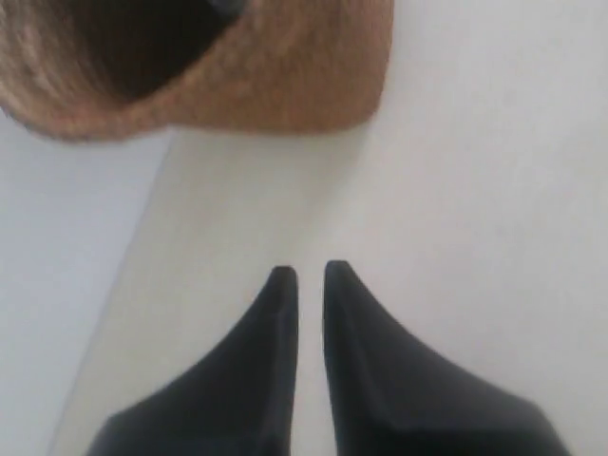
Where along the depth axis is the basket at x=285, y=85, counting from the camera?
Roughly 26.1 cm from the viewpoint.
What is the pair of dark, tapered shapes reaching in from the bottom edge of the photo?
They are the two fingers of the gripper.
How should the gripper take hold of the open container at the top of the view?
Grasp it gently by its rim.
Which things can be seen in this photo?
A brown open container, a pale surface and two dark gripper fingers are in view.
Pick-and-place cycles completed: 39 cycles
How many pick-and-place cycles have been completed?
39 cycles
